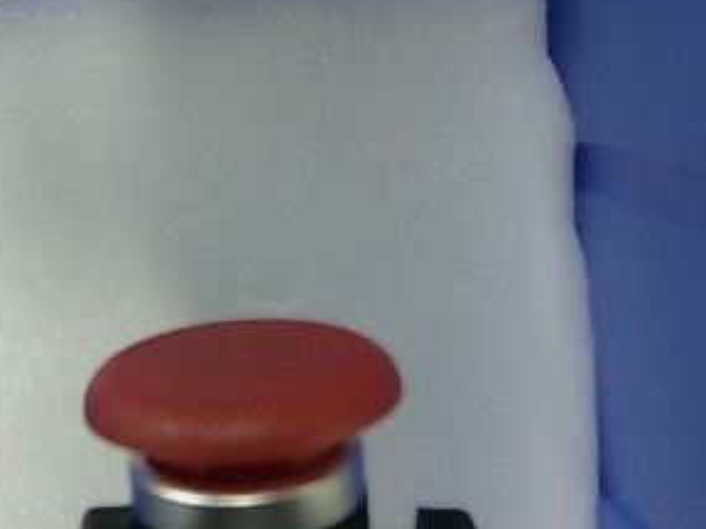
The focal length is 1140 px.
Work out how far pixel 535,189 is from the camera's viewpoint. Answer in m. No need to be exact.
Around 0.26 m
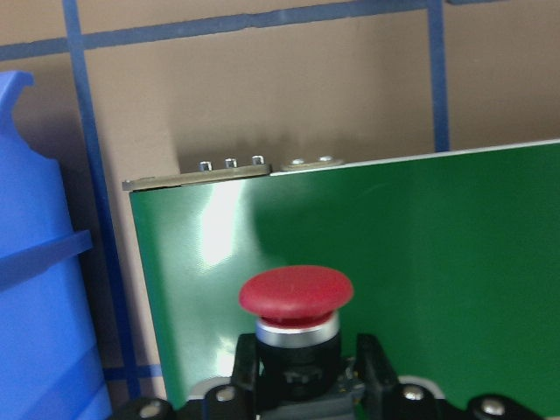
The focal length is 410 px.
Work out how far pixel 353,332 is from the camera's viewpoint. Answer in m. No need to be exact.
Around 0.22 m
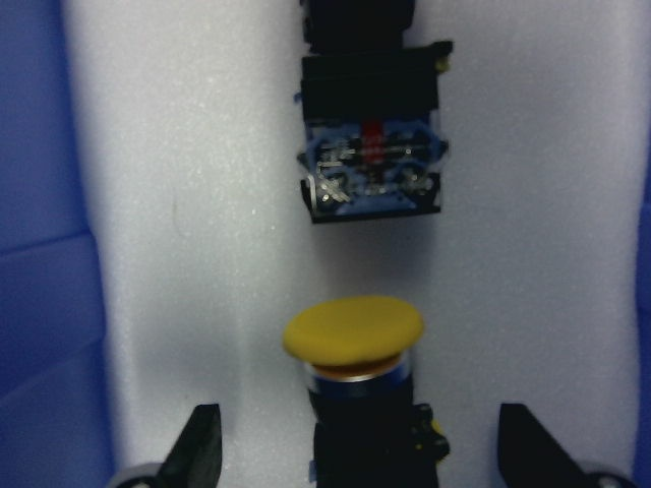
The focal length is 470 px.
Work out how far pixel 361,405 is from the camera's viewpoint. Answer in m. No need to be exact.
Around 0.12 m
